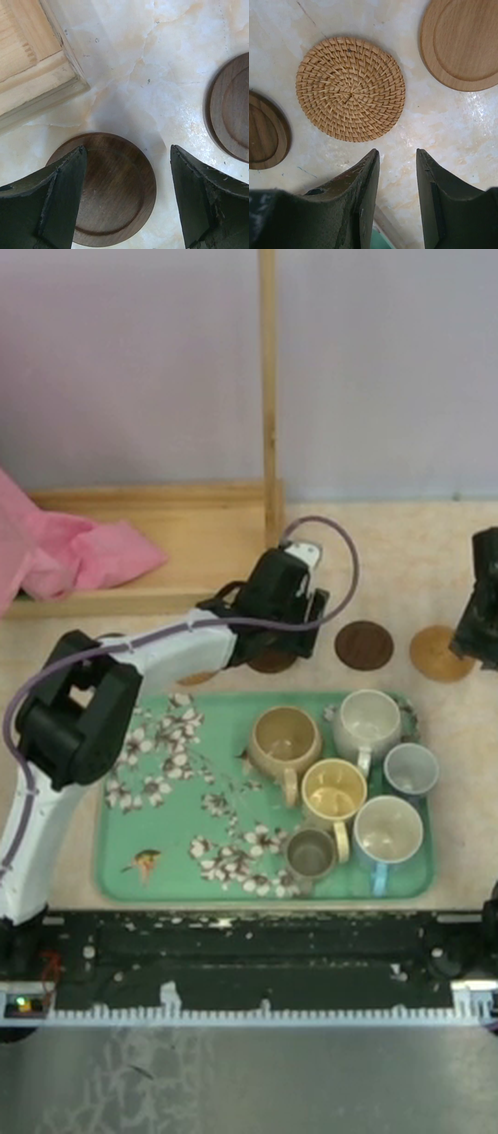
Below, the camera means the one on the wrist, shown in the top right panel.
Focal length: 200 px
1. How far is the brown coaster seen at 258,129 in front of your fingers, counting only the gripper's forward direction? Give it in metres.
Around 0.047 metres.
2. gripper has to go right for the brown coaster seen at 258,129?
Nope.
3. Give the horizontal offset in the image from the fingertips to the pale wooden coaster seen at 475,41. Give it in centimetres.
6.4 centimetres right.
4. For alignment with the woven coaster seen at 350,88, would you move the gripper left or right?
Left.
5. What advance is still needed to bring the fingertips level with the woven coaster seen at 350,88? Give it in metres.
Around 0.064 metres.
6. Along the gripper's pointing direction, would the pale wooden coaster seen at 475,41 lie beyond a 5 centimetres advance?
Yep.
